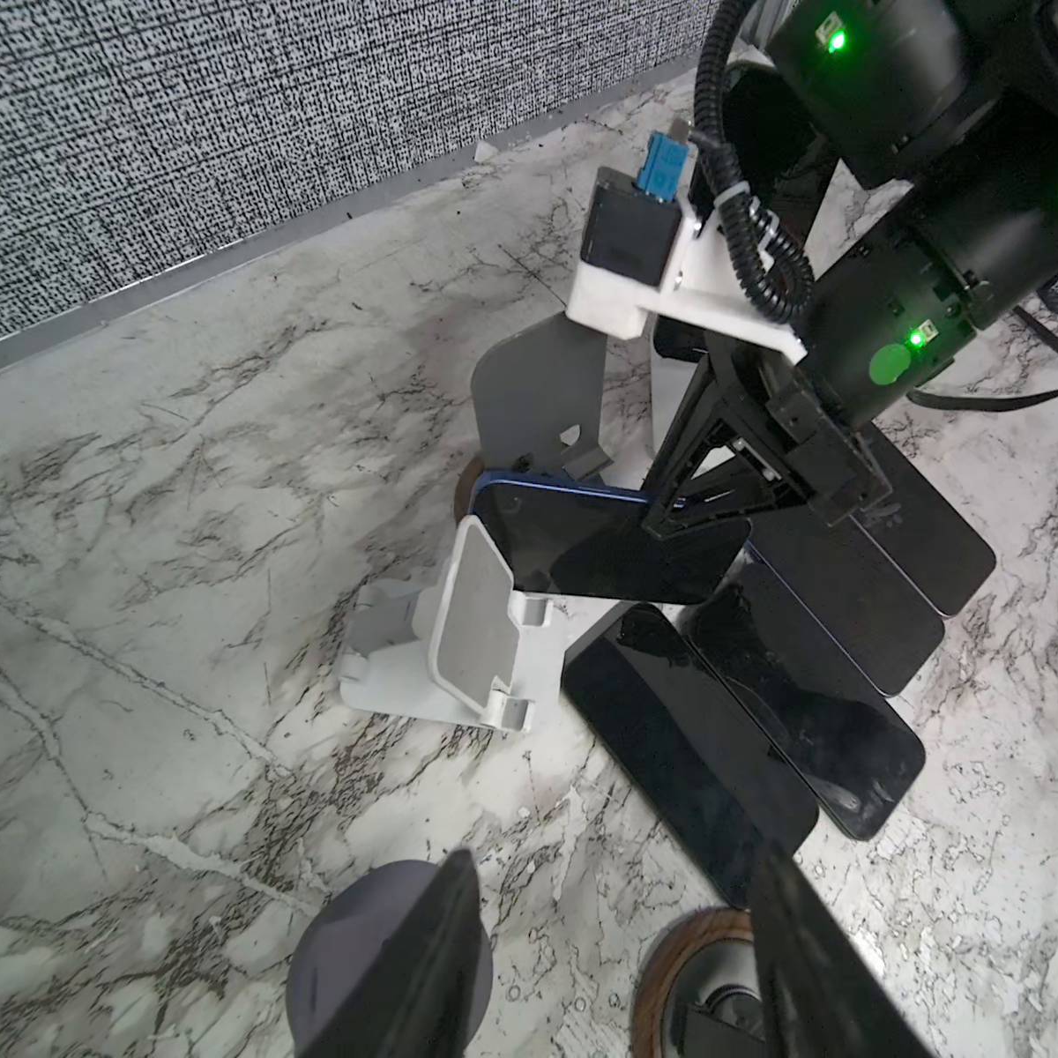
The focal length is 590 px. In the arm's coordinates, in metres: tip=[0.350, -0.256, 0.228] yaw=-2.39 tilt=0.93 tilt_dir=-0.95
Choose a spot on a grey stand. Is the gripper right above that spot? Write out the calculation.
Grey stand: at (538, 401)
Spot straight below the gripper: (524, 865)
Error right in the image ≈ -0.012 m, after correcting for the viewing angle (in raw pixels, the point is right of the landing spot)
Error up in the image ≈ 0.176 m
Image right, in the arm's axes = (cos(yaw), sin(yaw)) = (cos(-2.39), sin(-2.39)) = (-0.731, -0.683)
Image up, in the arm's axes = (-sin(yaw), cos(yaw)) = (0.683, -0.731)
Move = error right × image right + error up × image up = -0.012 × (-0.731, -0.683) + 0.176 × (0.683, -0.731) = (0.129, -0.120) m
Target = tip + move = (0.350, -0.256) + (0.129, -0.120) = (0.479, -0.376) m
Length of the move = √(0.129² + (-0.120)²) = 0.176 m
Lined up (within 0.02 m)? 0.176 ≥ 0.02, so no
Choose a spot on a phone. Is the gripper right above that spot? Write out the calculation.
Phone: at (593, 551)
Spot straight below the gripper: (524, 865)
Error right in the image ≈ 0.024 m
Error up in the image ≈ 0.135 m
Image right, in the arm's axes = (cos(yaw), sin(yaw)) = (cos(-2.39), sin(-2.39)) = (-0.731, -0.683)
Image up, in the arm's axes = (-sin(yaw), cos(yaw)) = (0.683, -0.731)
Move = error right × image right + error up × image up = 0.024 × (-0.731, -0.683) + 0.135 × (0.683, -0.731) = (0.075, -0.115) m
Target = tip + move = (0.350, -0.256) + (0.075, -0.115) = (0.425, -0.371) m
Length of the move = √(0.075² + (-0.115)²) = 0.137 m
Lined up (within 0.02 m)? 0.137 ≥ 0.02, so no
